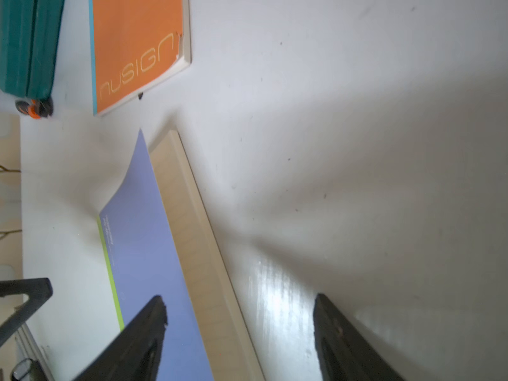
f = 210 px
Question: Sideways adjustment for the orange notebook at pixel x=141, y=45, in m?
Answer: Roughly 0.074 metres left.

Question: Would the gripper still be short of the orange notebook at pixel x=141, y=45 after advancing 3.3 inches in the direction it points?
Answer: Yes.

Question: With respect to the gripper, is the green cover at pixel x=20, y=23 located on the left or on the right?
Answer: Confirmed: left.

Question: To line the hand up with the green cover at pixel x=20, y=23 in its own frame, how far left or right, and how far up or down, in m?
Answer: Shift 0.288 metres left and 0.145 metres up.

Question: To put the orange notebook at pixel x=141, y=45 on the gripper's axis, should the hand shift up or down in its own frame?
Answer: The gripper should go up.

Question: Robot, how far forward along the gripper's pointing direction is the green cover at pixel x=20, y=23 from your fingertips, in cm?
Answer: Approx. 28.4 centimetres.

